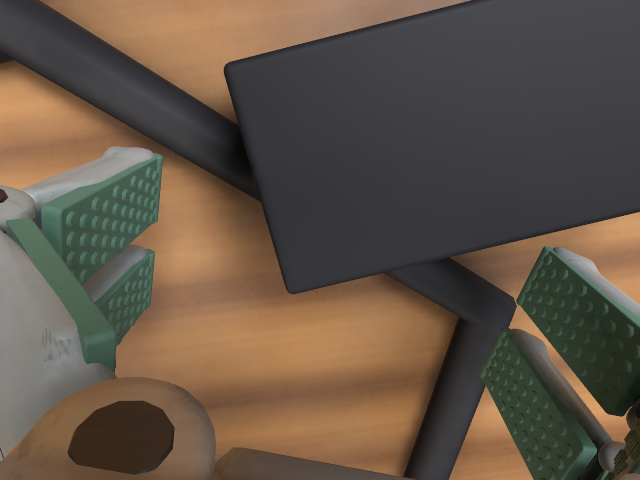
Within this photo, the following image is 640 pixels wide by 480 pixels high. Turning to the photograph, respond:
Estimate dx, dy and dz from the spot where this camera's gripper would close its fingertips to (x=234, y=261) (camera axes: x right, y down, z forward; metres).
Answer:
(-0.039, -0.003, 0.031)

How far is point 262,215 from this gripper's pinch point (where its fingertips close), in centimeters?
4.3

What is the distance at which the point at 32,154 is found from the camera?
0.475 ft

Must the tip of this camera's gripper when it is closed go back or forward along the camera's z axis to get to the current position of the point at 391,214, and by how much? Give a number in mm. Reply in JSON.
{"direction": "back", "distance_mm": 23}

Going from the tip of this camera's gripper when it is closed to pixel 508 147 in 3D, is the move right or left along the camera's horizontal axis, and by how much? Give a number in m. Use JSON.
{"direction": "right", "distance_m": 0.041}

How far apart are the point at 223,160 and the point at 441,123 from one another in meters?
0.070

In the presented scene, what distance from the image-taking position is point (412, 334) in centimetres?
17.3

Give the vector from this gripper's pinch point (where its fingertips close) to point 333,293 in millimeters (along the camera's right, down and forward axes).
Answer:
(0, 10, 37)

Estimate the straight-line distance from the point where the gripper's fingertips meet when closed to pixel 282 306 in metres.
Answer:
0.046

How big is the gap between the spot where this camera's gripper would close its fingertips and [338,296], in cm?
4.0

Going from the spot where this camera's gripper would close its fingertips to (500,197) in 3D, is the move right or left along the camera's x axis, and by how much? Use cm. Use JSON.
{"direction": "right", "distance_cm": 4.0}

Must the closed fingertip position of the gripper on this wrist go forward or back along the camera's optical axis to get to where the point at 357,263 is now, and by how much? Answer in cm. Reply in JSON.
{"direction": "back", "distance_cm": 2.0}

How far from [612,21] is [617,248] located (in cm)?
10.4

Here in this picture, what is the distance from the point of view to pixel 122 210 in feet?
0.317

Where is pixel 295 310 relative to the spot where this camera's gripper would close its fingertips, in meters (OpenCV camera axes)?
(-0.016, 0.017, 0.039)

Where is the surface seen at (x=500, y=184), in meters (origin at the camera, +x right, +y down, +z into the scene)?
(0.046, -0.014, 0.104)

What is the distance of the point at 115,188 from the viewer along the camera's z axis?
9.0 cm

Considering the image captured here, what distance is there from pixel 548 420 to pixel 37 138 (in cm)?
18.0

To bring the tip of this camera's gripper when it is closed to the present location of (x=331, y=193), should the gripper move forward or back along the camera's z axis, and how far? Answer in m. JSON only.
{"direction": "back", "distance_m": 0.026}

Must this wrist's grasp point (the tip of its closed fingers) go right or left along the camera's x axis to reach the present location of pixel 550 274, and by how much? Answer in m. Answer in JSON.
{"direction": "right", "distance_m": 0.059}
